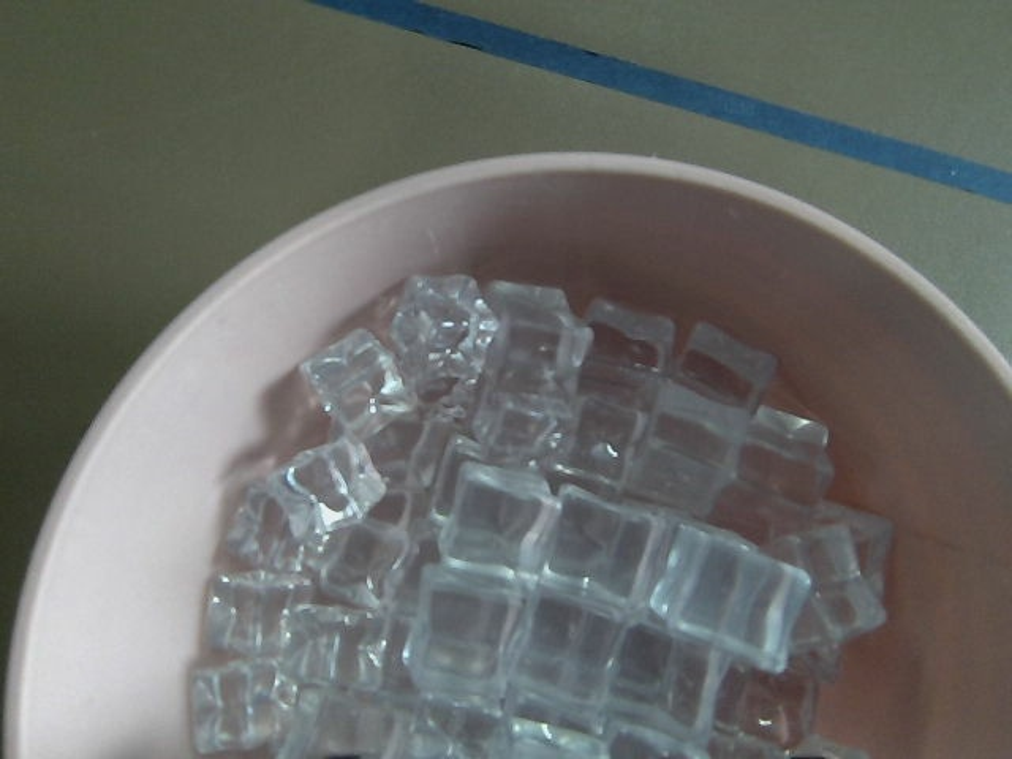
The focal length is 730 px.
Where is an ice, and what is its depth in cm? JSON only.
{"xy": [356, 380], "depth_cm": 17.6}
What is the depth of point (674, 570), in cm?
16.2
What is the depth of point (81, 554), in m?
0.13
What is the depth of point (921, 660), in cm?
17.5
